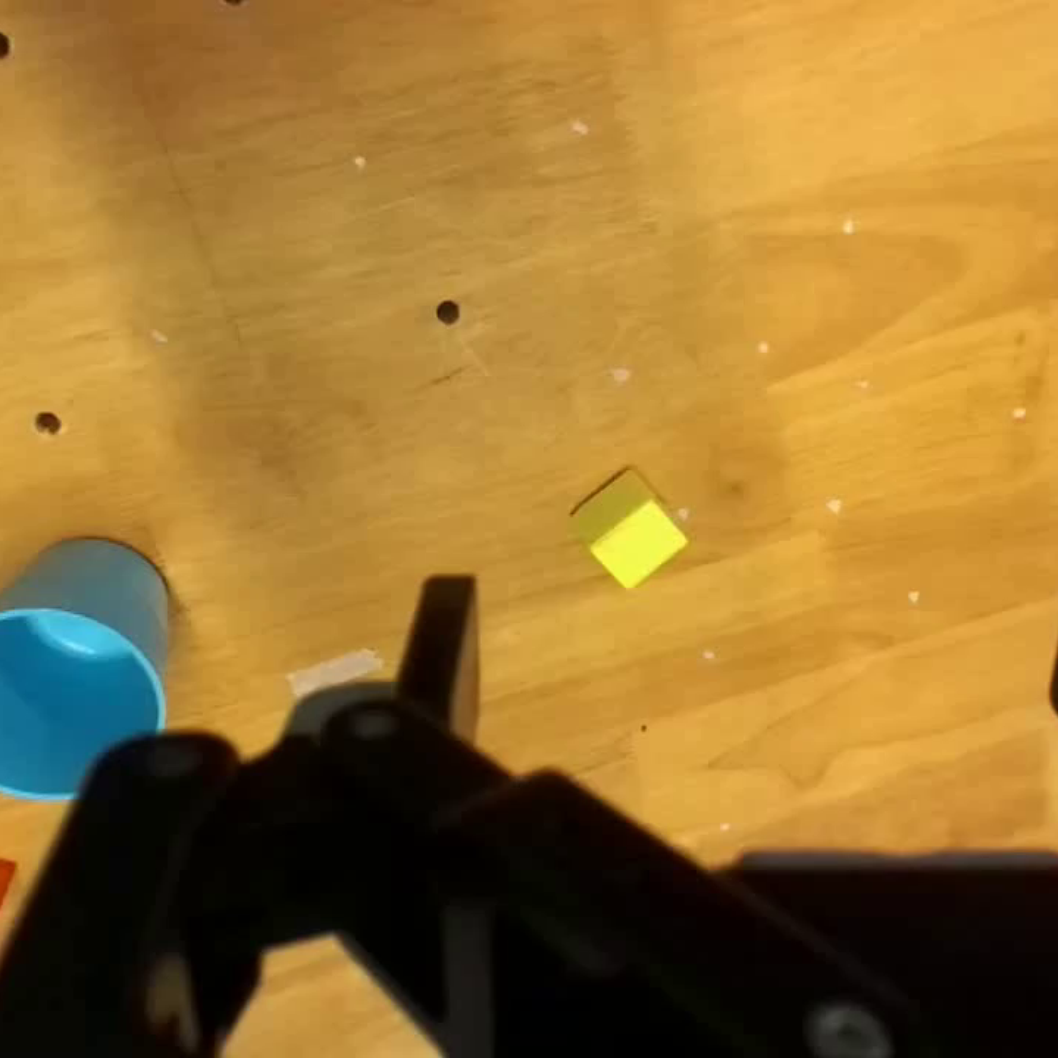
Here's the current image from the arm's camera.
Operator: Picture-wise, is the yellow cube seen at 628,531 up or down from the cup?
Robot: up
Operator: The cup: which way does the yellow cube seen at 628,531 have to move to get there, right or left?
Robot: left
Operator: Is the measured width of the yellow cube seen at 628,531 above 2.4 centimeters? Yes or no?
Robot: yes
